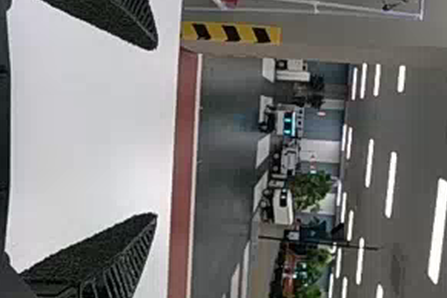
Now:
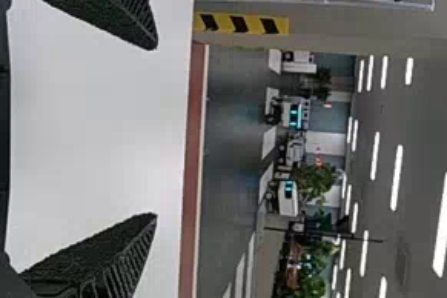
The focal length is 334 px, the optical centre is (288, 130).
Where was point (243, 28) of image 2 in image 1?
[235, 37]
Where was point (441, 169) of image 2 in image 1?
[435, 175]
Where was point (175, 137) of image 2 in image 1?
[163, 145]
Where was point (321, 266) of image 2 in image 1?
[317, 275]
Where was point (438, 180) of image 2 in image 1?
[432, 186]
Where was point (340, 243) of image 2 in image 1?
[336, 251]
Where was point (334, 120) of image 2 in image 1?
[328, 128]
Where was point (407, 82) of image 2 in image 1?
[400, 89]
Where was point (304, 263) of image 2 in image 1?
[300, 272]
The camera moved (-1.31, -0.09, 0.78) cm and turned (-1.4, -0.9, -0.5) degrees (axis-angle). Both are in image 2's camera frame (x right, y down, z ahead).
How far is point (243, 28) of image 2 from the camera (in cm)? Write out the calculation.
In image 1: (235, 37)
Lens distortion: small
Without the rotation = (235, 37) rotated by (1.4, 0.9, 0.5) degrees = (241, 28)
Disparity in x = 241 - 243 = -2 px, too small to triangulate
Depth by eye ~ 206.2 cm
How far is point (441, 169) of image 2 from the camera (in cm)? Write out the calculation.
In image 1: (435, 175)
Lens distortion: small
Without the rotation = (435, 175) rotated by (1.4, 0.9, 0.5) degrees = (440, 168)
Disparity in x = 440 - 441 = -1 px, too small to triangulate
Depth by eye ~ 431.5 cm
